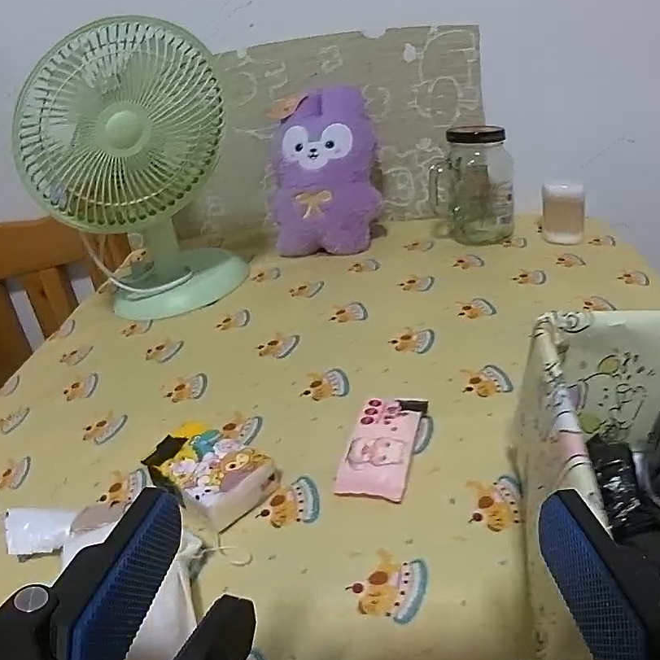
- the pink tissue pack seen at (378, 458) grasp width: 3.9 centimetres
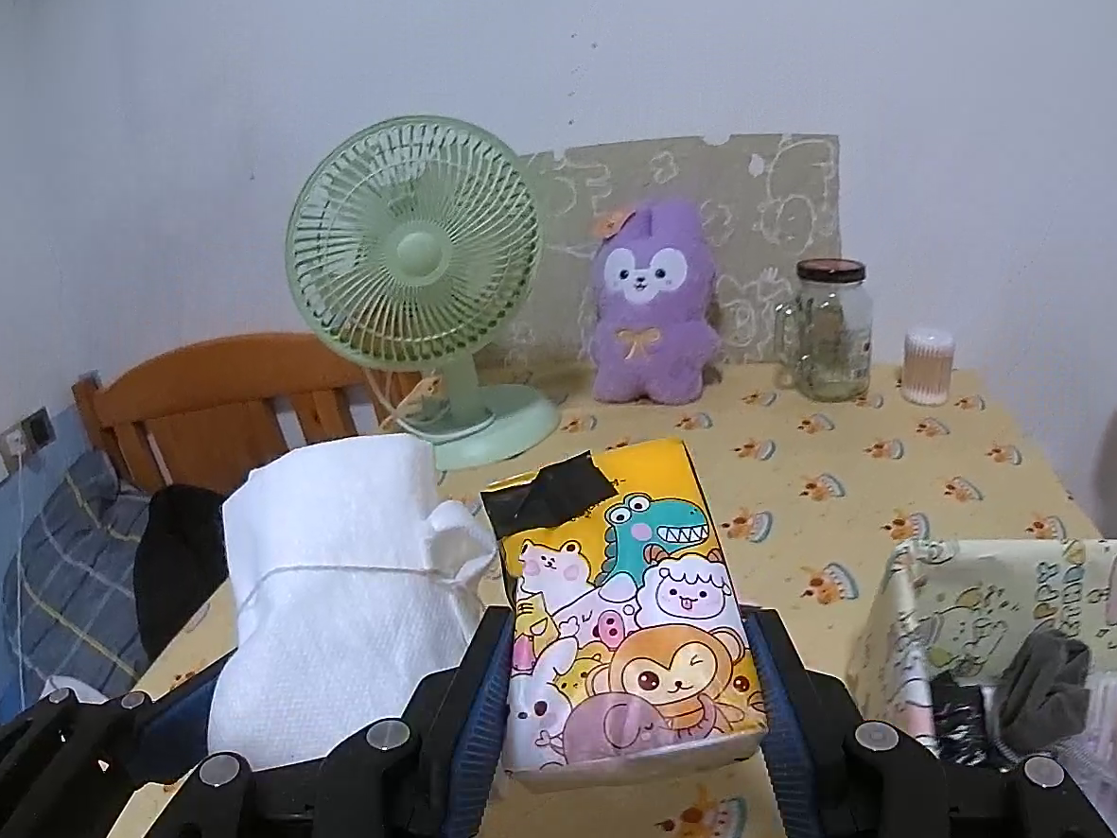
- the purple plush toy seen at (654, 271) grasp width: 11.7 centimetres
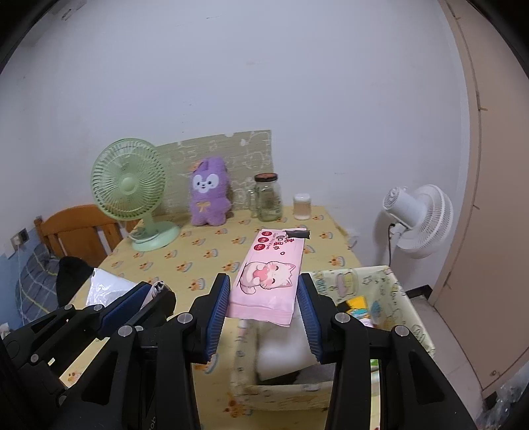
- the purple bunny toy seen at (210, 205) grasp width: 11.9 centimetres
